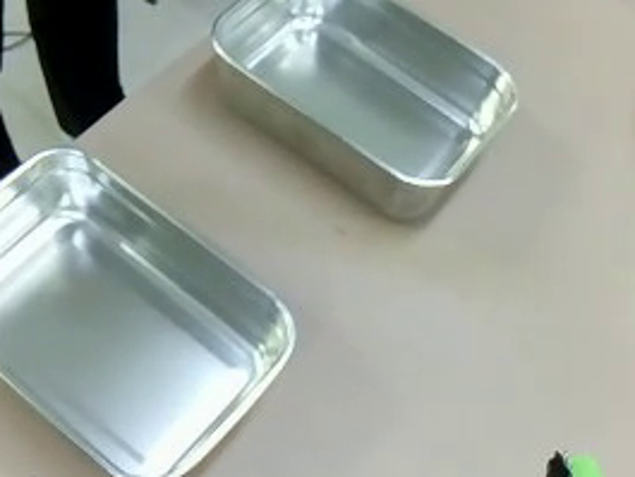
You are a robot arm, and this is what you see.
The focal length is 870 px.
Need depth of the point at (x=327, y=324) from the camera. Use meters. Round it. ~0.52 metres
Need depth of the point at (x=224, y=284) from the camera. Use meters. Round it. ~0.47 metres
Need depth of the point at (x=408, y=377) from the camera. Use meters. Round it. ~0.51 metres
Need depth of the point at (x=621, y=44) from the camera. Use meters. Round it. ~0.69 metres
Need depth of the point at (x=132, y=298) from the camera. Use meters. Round it. ~0.50 metres
Need depth of the point at (x=403, y=406) from the camera. Use meters. Round it. ~0.50 metres
